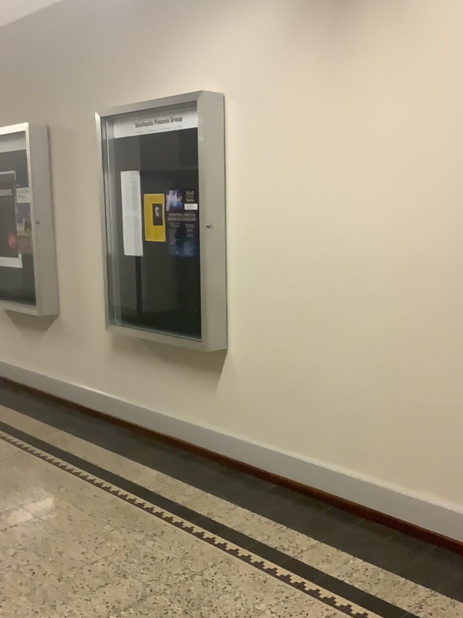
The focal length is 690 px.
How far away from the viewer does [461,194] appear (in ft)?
9.71

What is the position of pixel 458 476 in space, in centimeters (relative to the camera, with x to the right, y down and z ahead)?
(103, 76, 312)

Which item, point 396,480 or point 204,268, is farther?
point 204,268

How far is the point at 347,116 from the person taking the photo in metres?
3.35

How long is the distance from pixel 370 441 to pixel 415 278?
0.87 meters

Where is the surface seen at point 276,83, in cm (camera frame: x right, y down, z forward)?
(23, -119, 366)

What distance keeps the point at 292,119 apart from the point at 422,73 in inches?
30.7

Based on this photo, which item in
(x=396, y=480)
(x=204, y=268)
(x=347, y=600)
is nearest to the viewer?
(x=347, y=600)

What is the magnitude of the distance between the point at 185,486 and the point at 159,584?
3.38 feet

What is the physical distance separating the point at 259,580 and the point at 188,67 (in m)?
2.89

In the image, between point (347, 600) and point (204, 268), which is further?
point (204, 268)

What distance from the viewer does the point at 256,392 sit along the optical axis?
4.02m

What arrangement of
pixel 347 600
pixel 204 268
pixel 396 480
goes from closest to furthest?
pixel 347 600 < pixel 396 480 < pixel 204 268

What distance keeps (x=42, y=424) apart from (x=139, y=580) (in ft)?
7.46

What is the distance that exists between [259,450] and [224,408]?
0.36 meters

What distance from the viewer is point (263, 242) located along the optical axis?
3.86 metres

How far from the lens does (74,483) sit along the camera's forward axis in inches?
156

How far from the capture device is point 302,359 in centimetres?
374

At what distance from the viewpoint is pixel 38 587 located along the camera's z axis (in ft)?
9.44

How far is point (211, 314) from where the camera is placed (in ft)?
13.3

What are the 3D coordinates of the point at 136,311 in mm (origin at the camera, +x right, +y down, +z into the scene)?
(-638, 17, 4666)

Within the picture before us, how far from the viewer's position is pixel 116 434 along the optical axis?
15.7 feet
